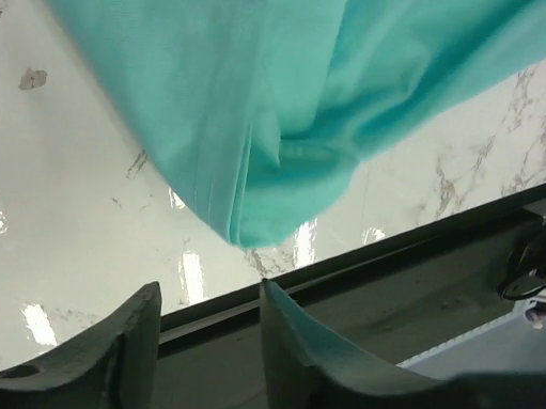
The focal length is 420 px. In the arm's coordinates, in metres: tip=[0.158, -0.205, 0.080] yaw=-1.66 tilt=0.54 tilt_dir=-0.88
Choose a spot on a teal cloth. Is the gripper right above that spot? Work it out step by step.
Teal cloth: pixel (256, 90)
Going straight down, the gripper lands at: (151, 213)
Offset right in the picture: about 0.044 m
Offset up in the picture: about 0.058 m
Picture right, in the arm's axes = (cos(yaw), sin(yaw)) = (cos(-1.66), sin(-1.66)) = (-0.089, -0.996)
Picture up, in the arm's axes = (-sin(yaw), cos(yaw)) = (0.996, -0.089)
Move = offset right * picture right + offset up * picture up = 0.044 * (-0.089, -0.996) + 0.058 * (0.996, -0.089) = (0.054, -0.049) m
Target = tip + move = (0.158, -0.205) + (0.054, -0.049) = (0.212, -0.254) m
Length of the move = sqrt(0.054^2 + (-0.049)^2) = 0.073 m
Lined up (within 0.02 m)? 0.073 >= 0.02, so no
